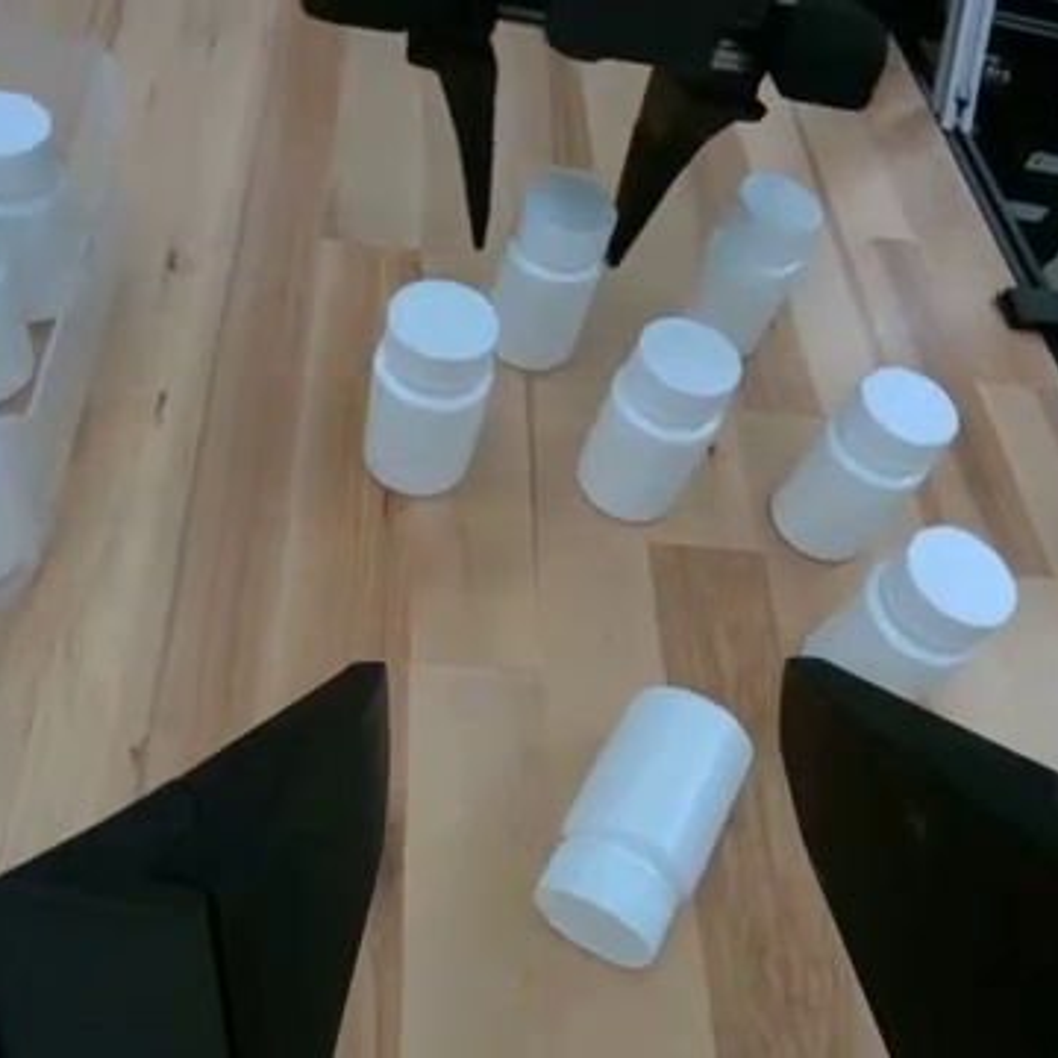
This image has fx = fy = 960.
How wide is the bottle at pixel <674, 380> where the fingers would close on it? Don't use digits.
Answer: Four centimetres
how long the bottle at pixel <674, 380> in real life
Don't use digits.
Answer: Eight centimetres
